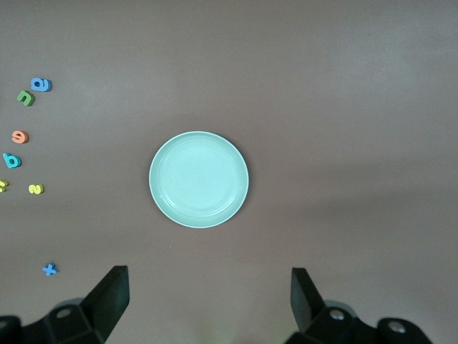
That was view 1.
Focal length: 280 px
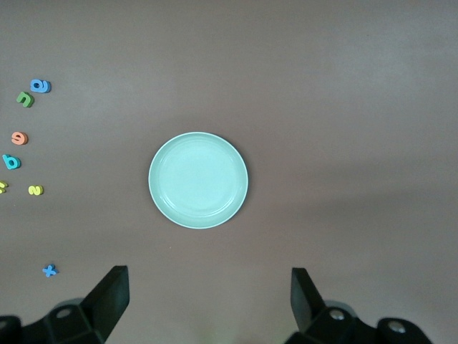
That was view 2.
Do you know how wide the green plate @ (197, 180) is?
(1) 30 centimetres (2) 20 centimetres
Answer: 2
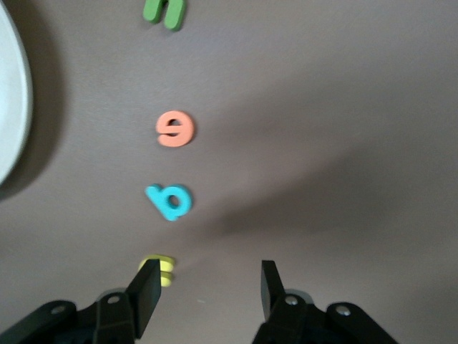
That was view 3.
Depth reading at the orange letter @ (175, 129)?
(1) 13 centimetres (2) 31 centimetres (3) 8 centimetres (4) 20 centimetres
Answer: 4
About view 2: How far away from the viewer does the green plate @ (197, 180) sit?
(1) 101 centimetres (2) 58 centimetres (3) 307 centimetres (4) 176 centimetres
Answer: 2
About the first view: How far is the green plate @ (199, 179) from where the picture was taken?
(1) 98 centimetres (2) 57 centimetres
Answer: 2
